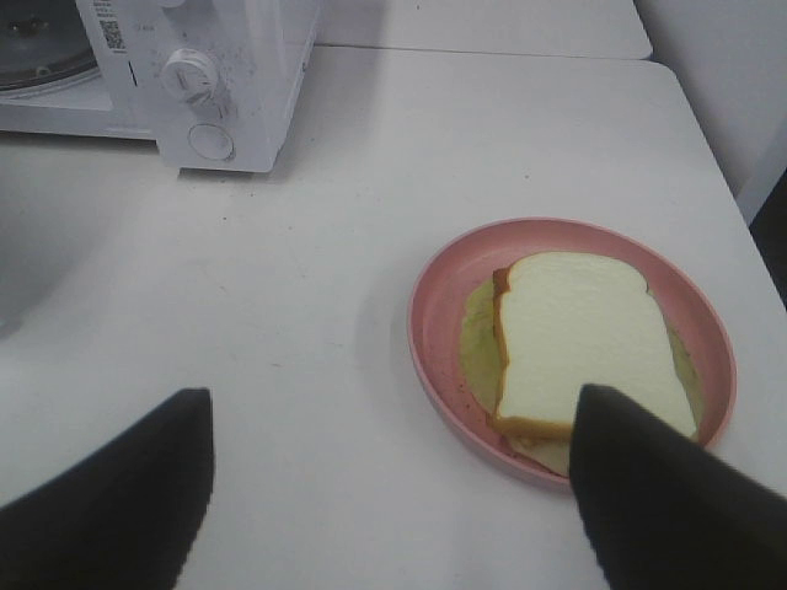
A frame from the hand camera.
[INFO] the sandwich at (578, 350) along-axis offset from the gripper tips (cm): 22
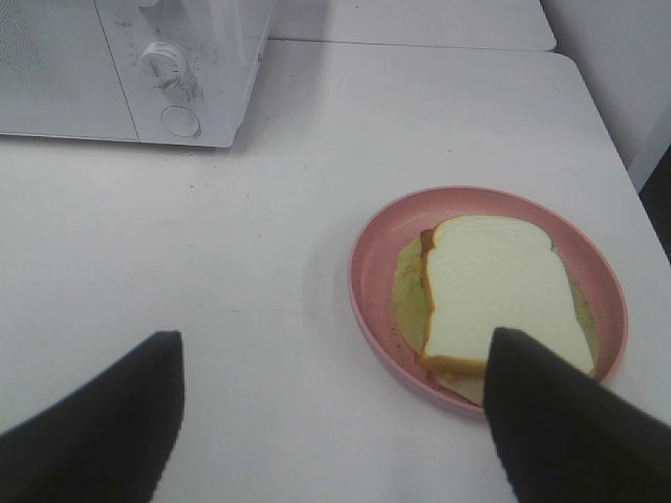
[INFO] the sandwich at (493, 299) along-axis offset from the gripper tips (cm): 22
